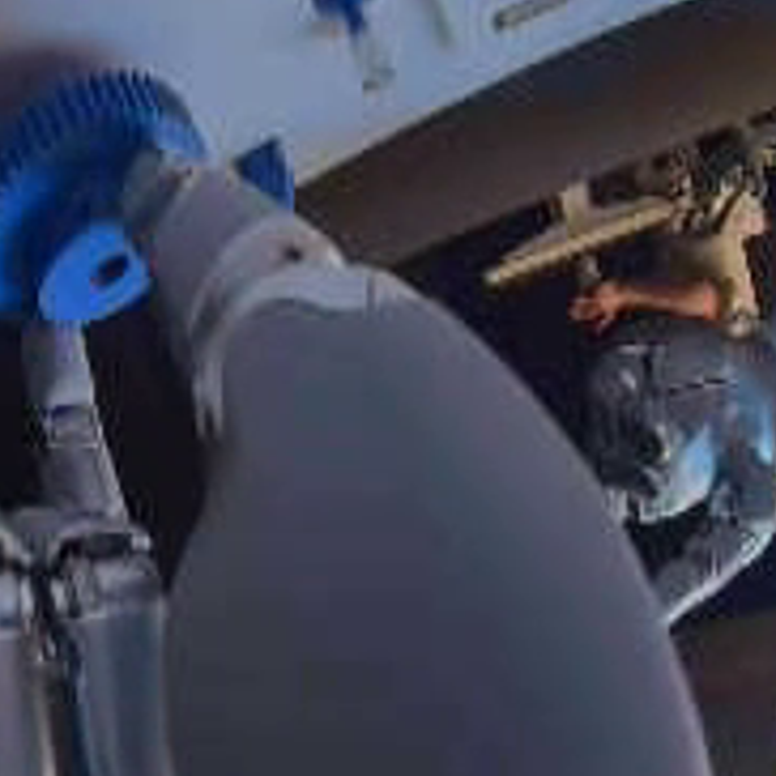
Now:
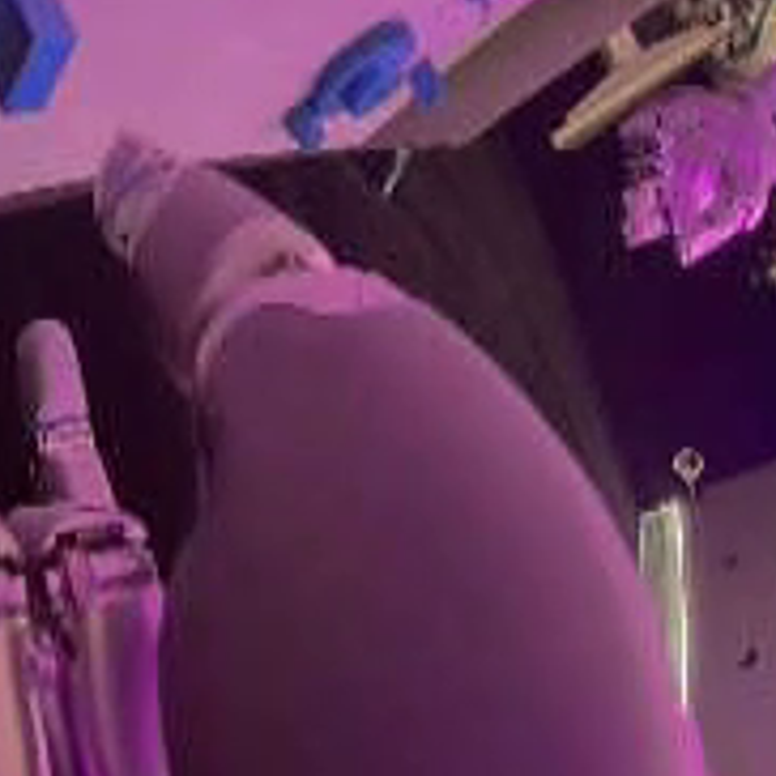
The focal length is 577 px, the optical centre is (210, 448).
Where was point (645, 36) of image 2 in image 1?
[601, 196]
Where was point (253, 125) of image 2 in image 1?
out of view
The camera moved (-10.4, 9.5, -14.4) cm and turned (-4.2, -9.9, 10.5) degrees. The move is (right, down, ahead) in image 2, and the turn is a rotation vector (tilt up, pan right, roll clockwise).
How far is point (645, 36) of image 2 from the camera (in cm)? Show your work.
In image 1: (601, 196)
Lens distortion: too large to triangulate
Depth ≈ 116.1 cm
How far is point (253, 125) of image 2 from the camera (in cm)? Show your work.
In image 1: out of view, so can't triangulate
Depth ≈ 29.3 cm
